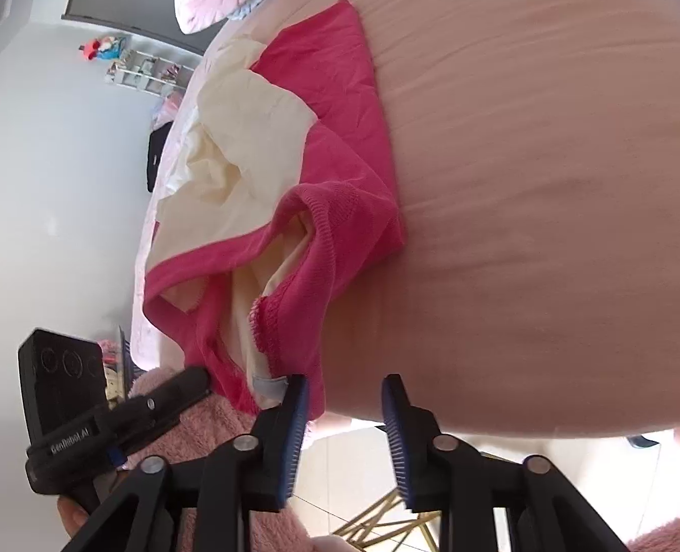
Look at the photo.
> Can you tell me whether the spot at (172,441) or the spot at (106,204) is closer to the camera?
The spot at (172,441)
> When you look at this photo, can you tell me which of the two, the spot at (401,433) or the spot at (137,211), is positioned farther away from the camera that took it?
The spot at (137,211)
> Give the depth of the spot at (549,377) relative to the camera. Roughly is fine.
0.09 meters
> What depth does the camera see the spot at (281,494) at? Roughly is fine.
0.06 meters
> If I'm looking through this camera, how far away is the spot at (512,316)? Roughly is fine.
0.11 meters
